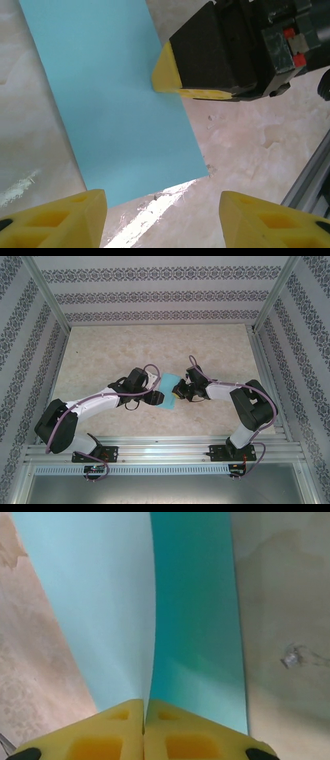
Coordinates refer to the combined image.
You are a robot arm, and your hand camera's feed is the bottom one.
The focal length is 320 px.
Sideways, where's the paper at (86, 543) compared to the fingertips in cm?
2.2 cm left.
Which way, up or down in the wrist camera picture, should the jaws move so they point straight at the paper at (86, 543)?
Up.
